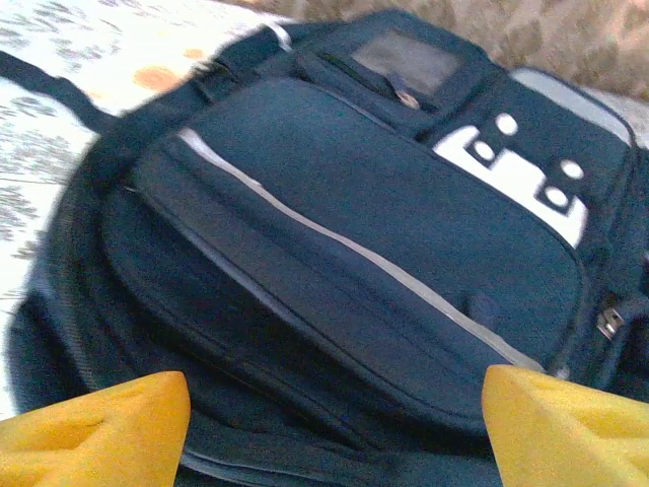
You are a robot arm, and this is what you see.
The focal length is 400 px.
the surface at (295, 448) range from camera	14 cm.
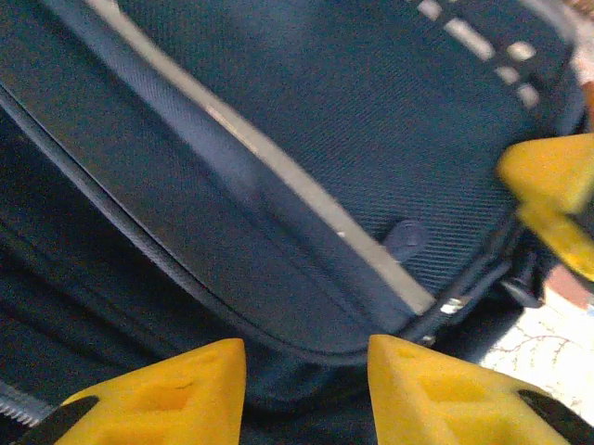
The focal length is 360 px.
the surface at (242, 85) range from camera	15 cm.
